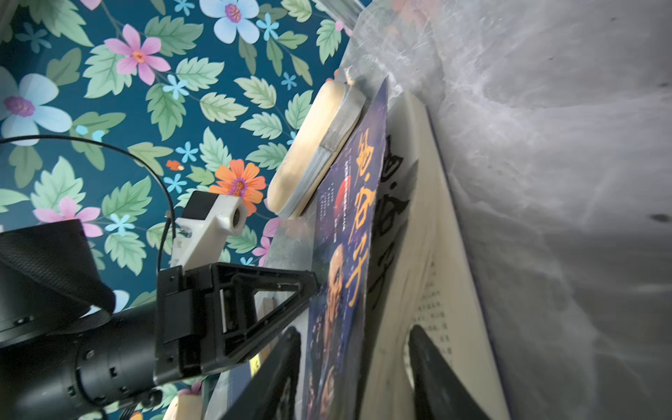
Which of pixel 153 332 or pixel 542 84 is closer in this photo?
pixel 542 84

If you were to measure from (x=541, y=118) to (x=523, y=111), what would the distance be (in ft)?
0.035

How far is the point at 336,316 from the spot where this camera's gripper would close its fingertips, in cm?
5.8

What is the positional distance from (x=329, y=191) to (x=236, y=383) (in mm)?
193

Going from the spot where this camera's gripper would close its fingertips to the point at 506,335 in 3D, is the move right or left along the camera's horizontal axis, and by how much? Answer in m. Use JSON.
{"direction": "right", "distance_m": 0.067}

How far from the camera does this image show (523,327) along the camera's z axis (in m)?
0.097

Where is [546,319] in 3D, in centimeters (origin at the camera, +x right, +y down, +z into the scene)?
(7.6, 4.3, 9.3)

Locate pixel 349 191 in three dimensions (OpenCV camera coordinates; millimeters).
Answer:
(-1, -9, 205)

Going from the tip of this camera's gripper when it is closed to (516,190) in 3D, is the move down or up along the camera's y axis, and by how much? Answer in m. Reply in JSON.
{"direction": "up", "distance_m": 0.056}

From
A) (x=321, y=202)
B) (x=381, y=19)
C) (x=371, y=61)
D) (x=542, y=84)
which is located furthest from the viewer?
(x=381, y=19)

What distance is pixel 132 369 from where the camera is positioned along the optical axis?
0.150m

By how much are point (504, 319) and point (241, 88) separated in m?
0.469

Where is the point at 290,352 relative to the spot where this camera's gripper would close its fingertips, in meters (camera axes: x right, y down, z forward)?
(-0.019, -0.004, -0.017)

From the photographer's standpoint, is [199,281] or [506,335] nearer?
[506,335]

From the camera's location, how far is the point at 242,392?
0.201 ft

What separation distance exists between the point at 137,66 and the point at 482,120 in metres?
0.464

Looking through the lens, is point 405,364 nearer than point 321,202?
Yes

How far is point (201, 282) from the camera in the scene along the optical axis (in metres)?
0.166

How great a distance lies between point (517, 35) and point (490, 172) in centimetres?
8.5

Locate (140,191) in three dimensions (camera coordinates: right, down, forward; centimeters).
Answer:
(-33.5, -1.7, 37.4)

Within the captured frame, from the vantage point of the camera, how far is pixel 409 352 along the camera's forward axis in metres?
0.095

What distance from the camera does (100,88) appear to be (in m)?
0.332

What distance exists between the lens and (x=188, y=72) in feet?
1.232

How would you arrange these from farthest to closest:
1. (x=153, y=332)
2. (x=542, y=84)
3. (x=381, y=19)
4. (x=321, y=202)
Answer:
(x=381, y=19) > (x=321, y=202) > (x=153, y=332) > (x=542, y=84)

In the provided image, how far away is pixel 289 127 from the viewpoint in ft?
1.530

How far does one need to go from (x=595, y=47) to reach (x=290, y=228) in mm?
327

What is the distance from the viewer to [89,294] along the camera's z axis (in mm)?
159
